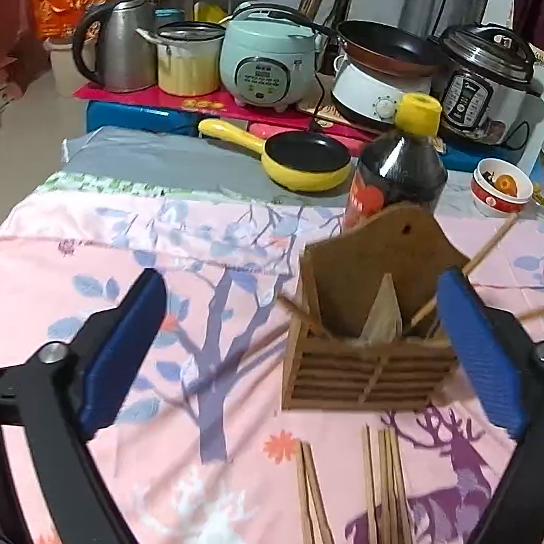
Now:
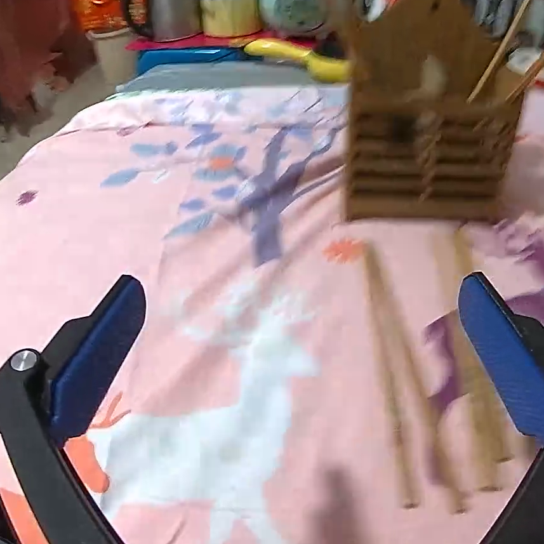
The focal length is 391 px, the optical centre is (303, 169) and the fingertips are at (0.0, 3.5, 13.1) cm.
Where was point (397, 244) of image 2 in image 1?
[330, 439]
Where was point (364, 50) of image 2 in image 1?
[323, 278]
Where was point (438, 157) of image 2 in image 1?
[379, 379]
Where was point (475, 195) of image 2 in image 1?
[409, 398]
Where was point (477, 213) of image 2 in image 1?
[409, 405]
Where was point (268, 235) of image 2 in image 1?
[214, 428]
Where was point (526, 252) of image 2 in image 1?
[450, 445]
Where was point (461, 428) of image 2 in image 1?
out of view
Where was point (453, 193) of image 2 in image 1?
[389, 397]
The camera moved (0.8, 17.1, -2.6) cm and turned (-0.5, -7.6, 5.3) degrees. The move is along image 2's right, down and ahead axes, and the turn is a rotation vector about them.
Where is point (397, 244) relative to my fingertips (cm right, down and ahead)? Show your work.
In image 1: (330, 439)
Lens distortion: too large to triangulate
Depth by eye: about 30.5 cm
Right of the camera: about 7.5 cm
Down from the camera: about 6.0 cm
From the fingertips = (right, down, depth) - fingertips = (7.5, 6.0, 30.5) - (0.0, 3.5, 13.1) = (7.5, 2.5, 17.4) cm
Between the fingers? no
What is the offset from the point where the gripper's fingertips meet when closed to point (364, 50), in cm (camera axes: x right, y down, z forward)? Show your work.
In image 1: (323, 278)
Lens distortion: small
Corrected for the turn = (323, 278) rotated by (0.5, 7.6, -5.3) degrees = (386, 271)
Shift in y = 271 - 50 = 221 px
Pixels from centre = 271 - 169 = 102 px
Depth = (focal length * move down - pixels from centre * move ahead) / shift = (391 * 17.1 - 102 * (-2.6)) / 221 = (6686.1 - (-265.2)) / 221 = 6951.3 / 221 = 31.5 cm
Right of the camera: about 5.1 cm
Down from the camera: about -10.0 cm
From the fingertips = (right, down, depth) - fingertips = (5.1, -10.0, 31.5) - (0.0, 3.5, 13.1) = (5.1, -13.5, 18.4) cm
Between the fingers? no
